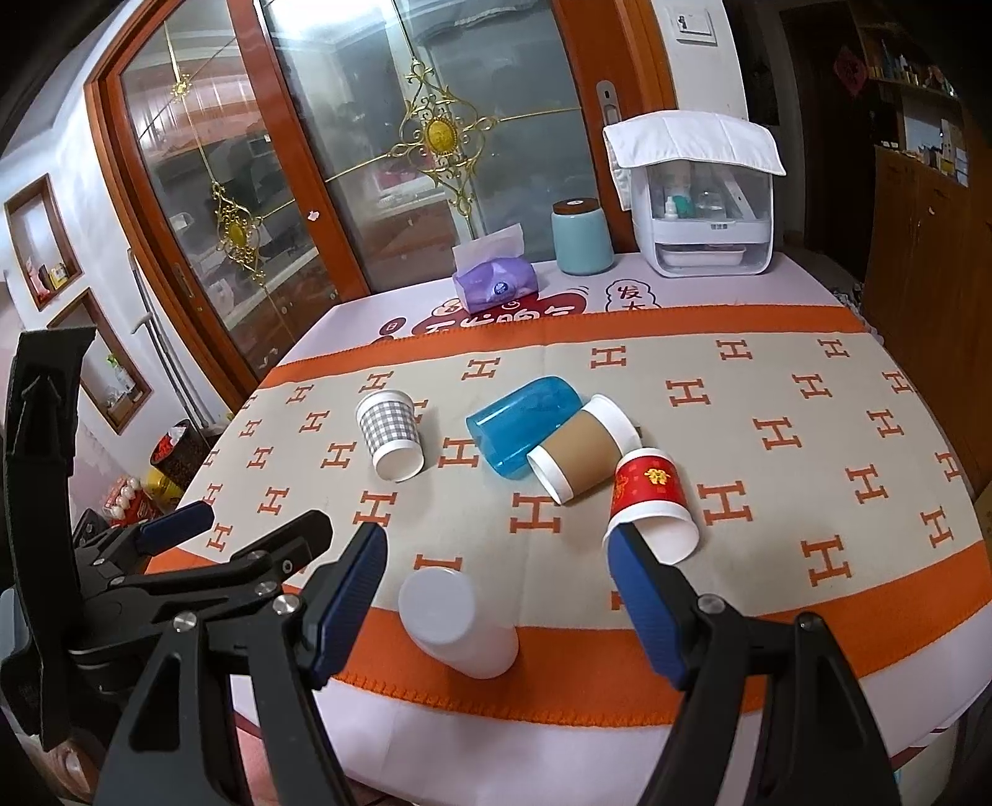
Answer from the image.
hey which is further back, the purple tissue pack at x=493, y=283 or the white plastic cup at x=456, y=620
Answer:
the purple tissue pack
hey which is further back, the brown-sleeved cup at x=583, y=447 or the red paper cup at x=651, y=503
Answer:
the brown-sleeved cup
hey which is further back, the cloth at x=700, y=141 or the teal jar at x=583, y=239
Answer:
the teal jar
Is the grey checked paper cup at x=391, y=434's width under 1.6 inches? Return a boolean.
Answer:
false
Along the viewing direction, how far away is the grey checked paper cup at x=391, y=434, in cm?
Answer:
roughly 37.5 centimetres
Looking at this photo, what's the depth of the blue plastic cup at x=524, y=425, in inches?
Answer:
roughly 13.6 inches
